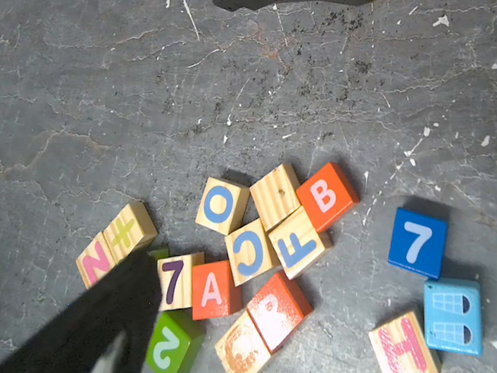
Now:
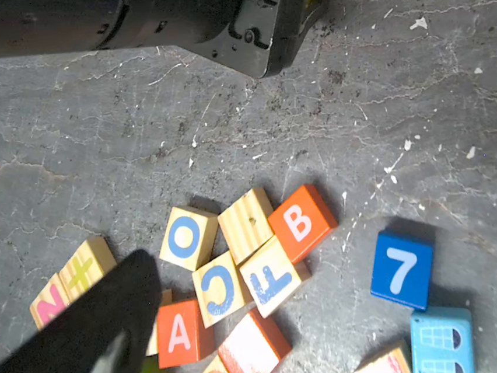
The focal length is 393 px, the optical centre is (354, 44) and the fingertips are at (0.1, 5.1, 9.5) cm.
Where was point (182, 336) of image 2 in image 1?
[214, 292]
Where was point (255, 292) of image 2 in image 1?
[282, 256]
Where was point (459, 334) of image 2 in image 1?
[468, 300]
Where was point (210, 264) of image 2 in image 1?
[241, 229]
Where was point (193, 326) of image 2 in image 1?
[224, 284]
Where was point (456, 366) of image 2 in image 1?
[464, 329]
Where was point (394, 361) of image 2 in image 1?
[407, 324]
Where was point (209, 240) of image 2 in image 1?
[241, 208]
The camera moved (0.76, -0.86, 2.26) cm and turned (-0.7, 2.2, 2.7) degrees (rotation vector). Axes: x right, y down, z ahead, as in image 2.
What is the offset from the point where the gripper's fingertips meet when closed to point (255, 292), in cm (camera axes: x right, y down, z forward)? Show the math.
Same point in image 1: (282, 256)
Lens distortion: small
With the camera's turn undone = (282, 256) rotated by (0.7, -2.2, -2.7) degrees = (277, 255)
Disparity in y = 255 − 292 = -37 px
Pixels from centre = 255 − 44 = 211 px
Depth = (focal length × move down − pixels from centre × move ahead) / disparity = (393 × (-0.86) − 211 × 2.26) / (-37) = (-337.98 − 476.86) / (-37) = -814.84 / (-37) = 22.0 cm
Right of the camera ≈ -5.5 cm
Down from the camera ≈ 13.0 cm
From the fingertips = (right, down, depth) − fingertips = (-5.5, 13.0, 22.0) − (0.1, 5.1, 9.5) = (-5.6, 7.9, 12.5) cm
Is that point where the fingertips would close? no
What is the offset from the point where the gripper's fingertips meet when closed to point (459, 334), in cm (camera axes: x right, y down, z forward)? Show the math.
Same point in image 1: (468, 300)
Lens distortion: small
With the camera's turn undone = (468, 300) rotated by (0.7, -2.2, -2.7) degrees = (463, 285)
Disparity in y = 285 − 334 = -49 px
Pixels from centre = 285 − 44 = 241 px
Depth = (focal length × move down − pixels from centre × move ahead) / disparity = (393 × (-0.86) − 241 × 2.26) / (-49) = (-337.98 − 544.66) / (-49) = -882.64 / (-49) = 18.0 cm
Right of the camera ≈ 4.8 cm
Down from the camera ≈ 12.4 cm
From the fingertips = (right, down, depth) − fingertips = (4.8, 12.4, 18.0) − (0.1, 5.1, 9.5) = (4.7, 7.3, 8.5) cm
Is that point where the fingertips would close? no
